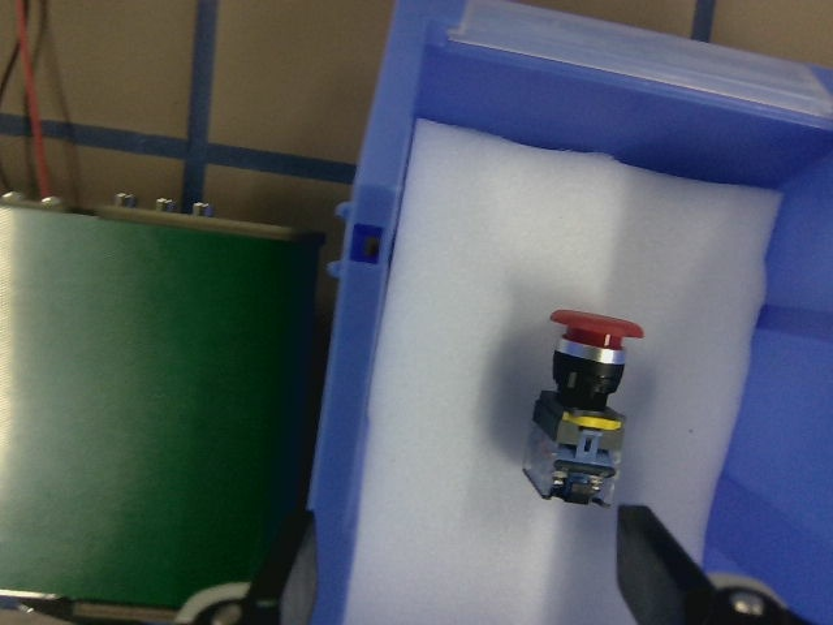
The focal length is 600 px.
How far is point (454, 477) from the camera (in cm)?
29.3
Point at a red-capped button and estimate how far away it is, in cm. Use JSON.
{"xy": [588, 328], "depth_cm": 25.2}
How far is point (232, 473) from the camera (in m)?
0.229
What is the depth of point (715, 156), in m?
0.273
